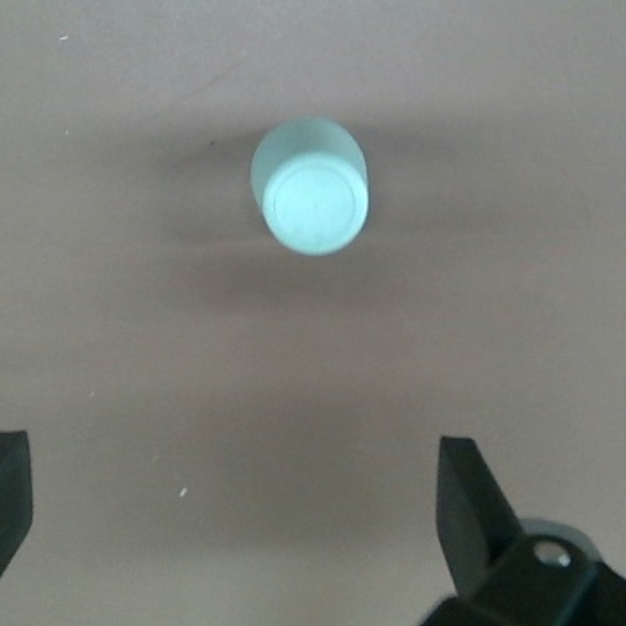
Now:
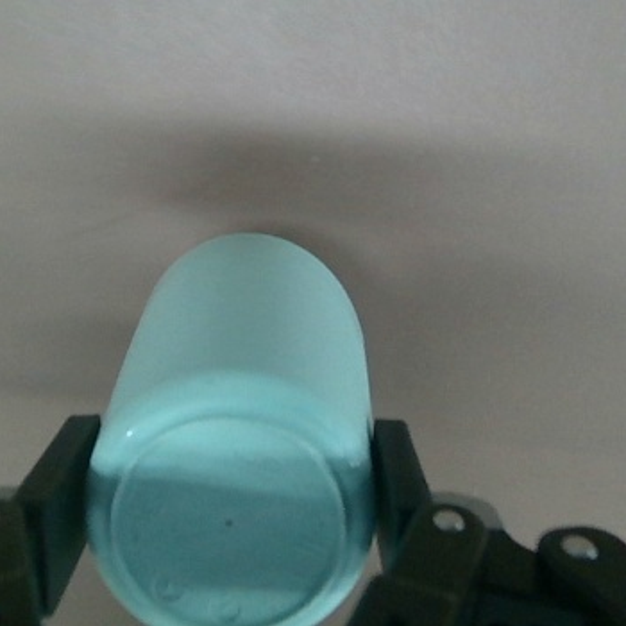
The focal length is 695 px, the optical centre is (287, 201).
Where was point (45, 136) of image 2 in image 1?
[129, 57]
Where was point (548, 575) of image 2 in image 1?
on the gripper
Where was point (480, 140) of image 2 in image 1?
[390, 15]
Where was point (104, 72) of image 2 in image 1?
[158, 12]
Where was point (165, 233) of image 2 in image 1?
[210, 105]
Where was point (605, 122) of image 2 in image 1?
out of view
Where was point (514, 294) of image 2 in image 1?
[428, 108]
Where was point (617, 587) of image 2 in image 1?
on the gripper
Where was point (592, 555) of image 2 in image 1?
on the gripper
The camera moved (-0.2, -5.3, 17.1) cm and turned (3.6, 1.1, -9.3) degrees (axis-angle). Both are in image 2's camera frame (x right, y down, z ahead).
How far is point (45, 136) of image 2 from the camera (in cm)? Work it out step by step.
Match in image 1: (129, 57)
Lens distortion: small
Without the rotation = (129, 57) rotated by (-3.6, -1.1, 9.3) degrees = (139, 77)
Shift in x = 139 - 45 = 94 px
Pixels from centre = 139 - 287 = -148 px
Depth = (focal length * move right - pixels from centre * move ahead) / shift = (695 * (-0.2) - (-148) * 17.1) / 94 = (-139 - (-2530.8)) / 94 = 2391.8 / 94 = 25.4 cm
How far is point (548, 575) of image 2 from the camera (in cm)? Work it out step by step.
Match in image 1: it moves with the camera, so can't triangulate
Depth: about 10.2 cm
